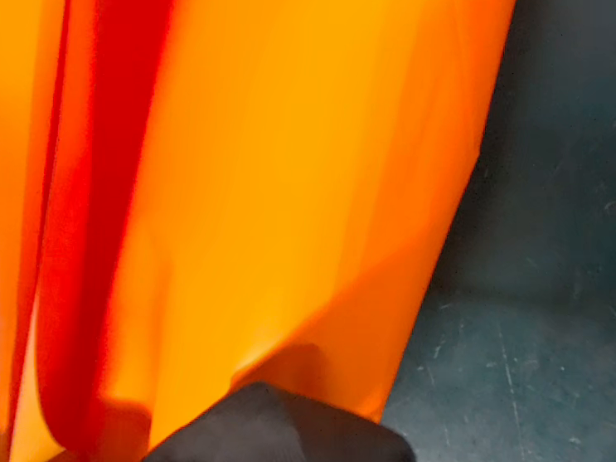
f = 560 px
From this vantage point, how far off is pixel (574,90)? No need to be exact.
0.15 meters
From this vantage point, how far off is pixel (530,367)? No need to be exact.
0.15 meters
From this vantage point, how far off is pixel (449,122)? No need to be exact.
0.12 meters
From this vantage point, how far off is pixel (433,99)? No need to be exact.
0.12 meters
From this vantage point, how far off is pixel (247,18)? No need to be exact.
0.12 meters
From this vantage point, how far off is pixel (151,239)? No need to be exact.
0.14 meters
